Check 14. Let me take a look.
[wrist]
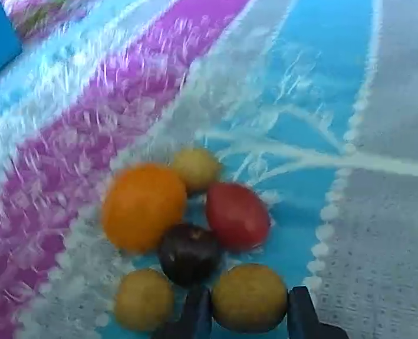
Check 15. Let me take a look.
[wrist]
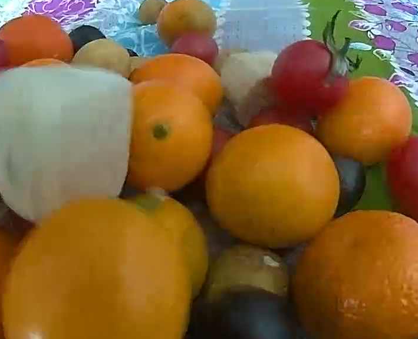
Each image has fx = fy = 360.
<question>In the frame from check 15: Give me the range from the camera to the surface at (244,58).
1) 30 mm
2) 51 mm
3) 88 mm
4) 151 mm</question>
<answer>4</answer>
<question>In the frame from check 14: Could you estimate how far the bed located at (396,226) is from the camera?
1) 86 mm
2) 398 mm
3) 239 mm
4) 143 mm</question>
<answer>4</answer>
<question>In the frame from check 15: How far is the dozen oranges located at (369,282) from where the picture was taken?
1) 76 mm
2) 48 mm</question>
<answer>1</answer>
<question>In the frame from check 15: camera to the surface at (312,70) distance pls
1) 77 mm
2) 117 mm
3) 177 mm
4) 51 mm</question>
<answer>2</answer>
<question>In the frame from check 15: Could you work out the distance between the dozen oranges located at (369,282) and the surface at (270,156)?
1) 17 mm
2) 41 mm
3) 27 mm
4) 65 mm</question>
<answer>2</answer>
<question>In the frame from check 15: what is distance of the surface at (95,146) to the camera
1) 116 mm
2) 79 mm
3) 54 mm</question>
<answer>2</answer>
